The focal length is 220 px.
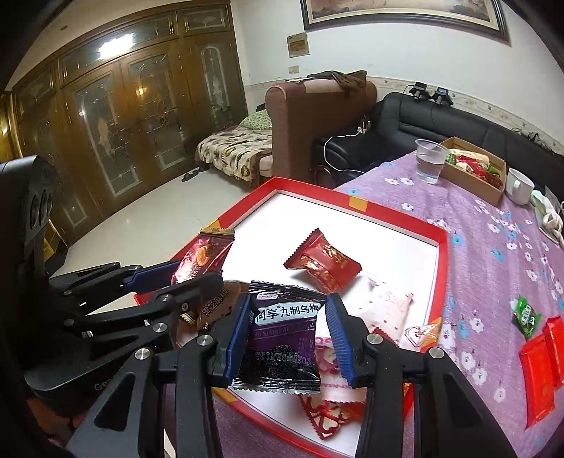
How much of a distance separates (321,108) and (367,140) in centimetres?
37.1

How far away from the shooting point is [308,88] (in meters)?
1.035

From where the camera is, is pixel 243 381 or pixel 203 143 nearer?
pixel 243 381

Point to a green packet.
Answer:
[526, 315]

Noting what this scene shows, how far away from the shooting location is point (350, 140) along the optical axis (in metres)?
1.228

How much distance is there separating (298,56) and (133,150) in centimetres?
226.7

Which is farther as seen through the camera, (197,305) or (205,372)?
(197,305)

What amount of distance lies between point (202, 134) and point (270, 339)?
3179 millimetres

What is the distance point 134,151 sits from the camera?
2.059 meters

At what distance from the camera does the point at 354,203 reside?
27.3 centimetres

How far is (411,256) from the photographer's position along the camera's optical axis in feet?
0.739

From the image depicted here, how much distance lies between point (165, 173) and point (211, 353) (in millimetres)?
3081

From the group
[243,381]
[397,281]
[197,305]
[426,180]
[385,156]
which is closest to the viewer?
[243,381]

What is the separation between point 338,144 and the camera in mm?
1178

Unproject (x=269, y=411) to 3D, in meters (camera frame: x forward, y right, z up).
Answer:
(0.127, -0.014, -0.128)

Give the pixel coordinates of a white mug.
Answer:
(520, 184)

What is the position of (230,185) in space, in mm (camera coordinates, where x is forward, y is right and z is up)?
(2105, -588, 578)

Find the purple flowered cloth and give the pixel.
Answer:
(494,253)

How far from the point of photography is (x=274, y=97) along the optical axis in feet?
3.449

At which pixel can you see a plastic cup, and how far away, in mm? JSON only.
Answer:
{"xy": [428, 165], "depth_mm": 340}

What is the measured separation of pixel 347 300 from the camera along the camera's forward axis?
0.636ft

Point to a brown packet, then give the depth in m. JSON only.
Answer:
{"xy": [214, 307], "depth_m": 0.151}
